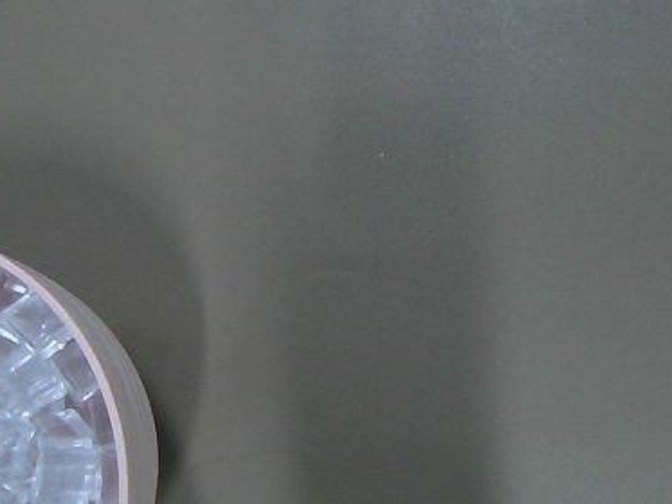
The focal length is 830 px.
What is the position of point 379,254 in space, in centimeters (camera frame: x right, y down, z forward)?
(2.0, 0.1, 39.2)

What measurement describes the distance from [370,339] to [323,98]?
11.8cm

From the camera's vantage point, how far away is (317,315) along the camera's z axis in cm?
39.8

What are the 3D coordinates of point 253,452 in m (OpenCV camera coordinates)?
(-0.039, 0.096, 0.401)

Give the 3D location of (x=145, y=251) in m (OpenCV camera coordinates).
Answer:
(-0.093, 0.000, 0.420)

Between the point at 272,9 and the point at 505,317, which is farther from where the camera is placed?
the point at 272,9

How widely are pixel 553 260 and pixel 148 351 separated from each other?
0.20m

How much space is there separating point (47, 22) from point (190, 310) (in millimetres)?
166

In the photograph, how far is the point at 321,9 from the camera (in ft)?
1.33

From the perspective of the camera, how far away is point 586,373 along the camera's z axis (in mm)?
367

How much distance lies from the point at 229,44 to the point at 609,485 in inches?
10.83

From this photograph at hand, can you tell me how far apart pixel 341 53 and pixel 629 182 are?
0.490ft

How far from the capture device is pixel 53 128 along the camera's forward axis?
0.44m

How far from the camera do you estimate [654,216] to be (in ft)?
1.19

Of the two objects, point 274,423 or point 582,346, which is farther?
point 274,423

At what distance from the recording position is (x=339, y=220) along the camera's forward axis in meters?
0.40

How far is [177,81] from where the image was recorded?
16.60 inches

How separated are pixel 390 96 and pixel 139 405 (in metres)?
0.18

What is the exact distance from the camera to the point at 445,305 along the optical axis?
384 millimetres

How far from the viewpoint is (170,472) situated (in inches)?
16.16
